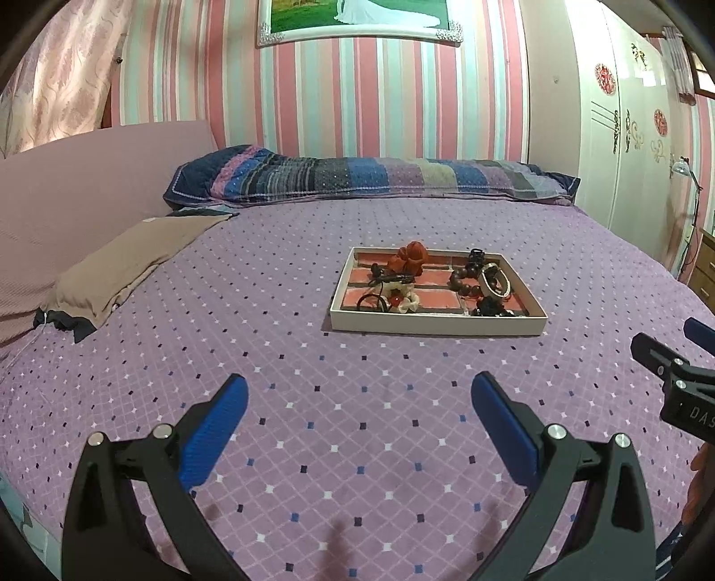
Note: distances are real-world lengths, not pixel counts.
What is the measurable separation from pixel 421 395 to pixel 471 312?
19.6 cm

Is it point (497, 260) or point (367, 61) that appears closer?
point (497, 260)

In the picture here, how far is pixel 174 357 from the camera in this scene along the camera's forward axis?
33.5cm

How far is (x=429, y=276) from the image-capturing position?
1.749ft

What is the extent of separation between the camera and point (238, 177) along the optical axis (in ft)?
3.91

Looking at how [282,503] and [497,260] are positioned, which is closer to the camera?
[282,503]

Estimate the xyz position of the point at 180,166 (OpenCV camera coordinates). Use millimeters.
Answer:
(-952, -677, 1140)

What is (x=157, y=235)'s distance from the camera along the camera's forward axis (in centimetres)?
74.3

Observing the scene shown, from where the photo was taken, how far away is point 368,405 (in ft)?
0.92

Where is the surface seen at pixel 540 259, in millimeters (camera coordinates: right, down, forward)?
(477, -88, 603)

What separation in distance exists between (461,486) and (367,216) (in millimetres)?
842

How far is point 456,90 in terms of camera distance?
139.4cm

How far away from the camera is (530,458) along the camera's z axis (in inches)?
2.25

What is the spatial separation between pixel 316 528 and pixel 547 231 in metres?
1.03

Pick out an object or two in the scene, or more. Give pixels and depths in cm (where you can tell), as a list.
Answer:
- shallow white tray [436, 325]: 37.2 cm
- striped patchwork pillow [367, 174]: 115.6 cm
- orange scrunchie [409, 258]: 49.7 cm
- brown bead bracelet [463, 288]
- beige cloth [130, 259]: 59.5 cm
- white bangle [494, 282]

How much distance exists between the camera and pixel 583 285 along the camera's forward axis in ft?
1.59

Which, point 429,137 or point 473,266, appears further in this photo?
point 429,137

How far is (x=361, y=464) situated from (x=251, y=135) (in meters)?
1.97
